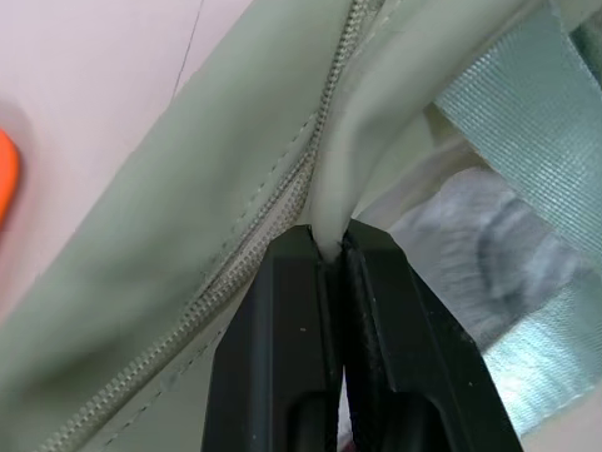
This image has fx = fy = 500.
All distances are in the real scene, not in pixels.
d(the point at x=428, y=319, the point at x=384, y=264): 11 mm
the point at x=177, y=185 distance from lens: 94 mm
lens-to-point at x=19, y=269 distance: 271 mm
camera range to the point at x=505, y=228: 196 mm
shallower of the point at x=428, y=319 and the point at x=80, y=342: the point at x=428, y=319
